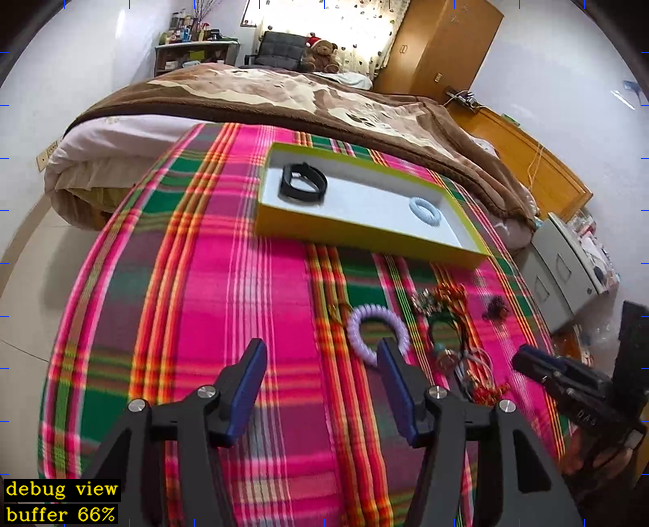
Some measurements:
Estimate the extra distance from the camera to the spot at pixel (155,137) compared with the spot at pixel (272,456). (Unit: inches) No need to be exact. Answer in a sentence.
Compared with the spot at pixel (272,456), the spot at pixel (155,137) is farther from the lens by 11 in.

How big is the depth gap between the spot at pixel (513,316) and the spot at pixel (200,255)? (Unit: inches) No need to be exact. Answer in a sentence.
The offset in depth of the spot at pixel (513,316) relative to the spot at pixel (200,255) is 3 in.

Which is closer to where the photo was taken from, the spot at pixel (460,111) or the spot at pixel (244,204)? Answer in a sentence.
Of the spot at pixel (460,111) and the spot at pixel (244,204), the one in front from the camera's view is the spot at pixel (244,204).

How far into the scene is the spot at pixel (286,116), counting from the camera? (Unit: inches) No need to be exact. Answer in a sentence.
The spot at pixel (286,116) lies at roughly 19 in from the camera.

